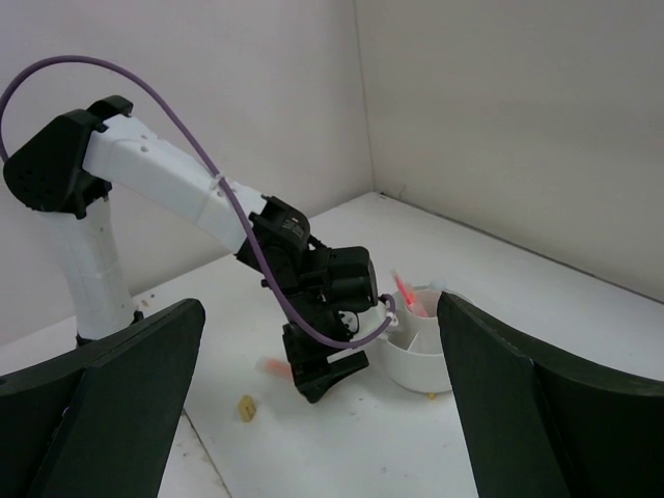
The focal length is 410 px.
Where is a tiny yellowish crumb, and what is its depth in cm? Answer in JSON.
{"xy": [245, 407], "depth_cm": 56.4}
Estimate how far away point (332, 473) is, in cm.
49.7
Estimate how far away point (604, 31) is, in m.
0.603
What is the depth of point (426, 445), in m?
0.514
